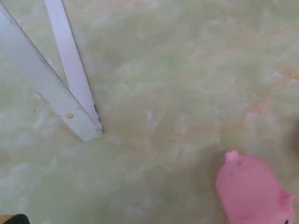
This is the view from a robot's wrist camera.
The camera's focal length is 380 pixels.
* **point (59, 126) depth (from camera):** 23.4cm
* **point (276, 163) ↔ point (40, 62) distance:** 12.8cm
* **which farther point (131, 143) vs point (40, 62):** point (131, 143)
* **point (276, 163) depth (from camera):** 19.9cm
* **range to point (173, 60):** 23.9cm
